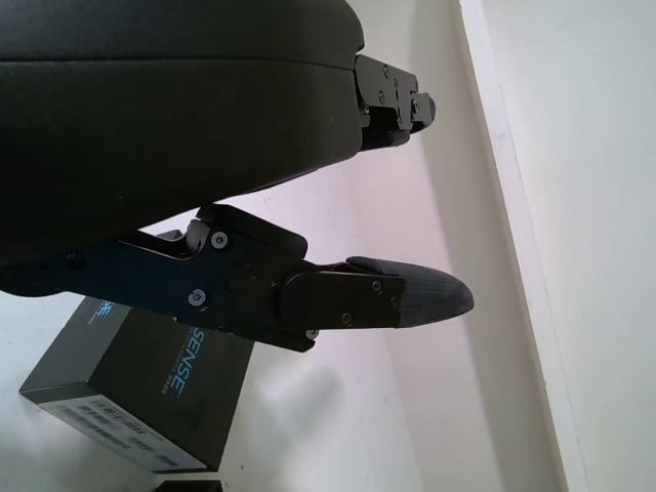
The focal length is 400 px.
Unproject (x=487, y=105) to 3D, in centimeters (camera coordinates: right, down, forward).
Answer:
(16.5, -14.3, 41.2)

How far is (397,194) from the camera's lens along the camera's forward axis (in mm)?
496

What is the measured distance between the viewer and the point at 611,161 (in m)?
0.44

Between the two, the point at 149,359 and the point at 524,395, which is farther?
the point at 524,395

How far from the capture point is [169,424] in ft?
0.53

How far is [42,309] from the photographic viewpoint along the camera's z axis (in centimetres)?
16.2

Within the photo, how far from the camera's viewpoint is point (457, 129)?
450 mm

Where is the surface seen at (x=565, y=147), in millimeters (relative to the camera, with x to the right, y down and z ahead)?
(268, -108, 448)

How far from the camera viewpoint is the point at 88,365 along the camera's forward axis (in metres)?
0.14

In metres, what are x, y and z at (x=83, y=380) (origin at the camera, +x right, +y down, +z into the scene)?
(-0.082, 0.046, 0.134)

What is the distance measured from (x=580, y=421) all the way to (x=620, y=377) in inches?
2.95

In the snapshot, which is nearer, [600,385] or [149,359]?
[149,359]

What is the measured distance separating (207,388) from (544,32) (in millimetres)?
478

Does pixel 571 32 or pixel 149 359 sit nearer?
pixel 149 359

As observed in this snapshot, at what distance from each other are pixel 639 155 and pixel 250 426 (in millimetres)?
479

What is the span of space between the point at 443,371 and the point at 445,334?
54mm

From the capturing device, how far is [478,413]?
1.745 feet

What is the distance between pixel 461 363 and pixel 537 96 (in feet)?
1.10

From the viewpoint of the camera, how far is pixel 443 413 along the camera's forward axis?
548 mm

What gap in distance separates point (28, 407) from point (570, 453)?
0.55 meters

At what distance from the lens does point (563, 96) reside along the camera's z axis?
1.438 feet
